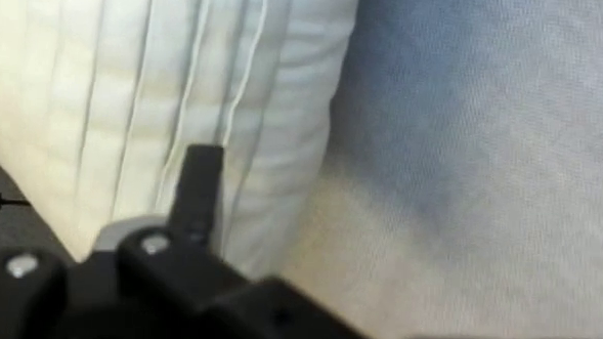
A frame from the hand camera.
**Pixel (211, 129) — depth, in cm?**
22.9 cm

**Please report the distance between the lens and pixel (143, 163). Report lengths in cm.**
23.1 cm

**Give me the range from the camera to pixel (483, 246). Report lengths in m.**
0.330 m

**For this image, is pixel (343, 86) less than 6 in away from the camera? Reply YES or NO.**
NO

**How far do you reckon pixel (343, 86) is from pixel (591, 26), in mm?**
114 mm

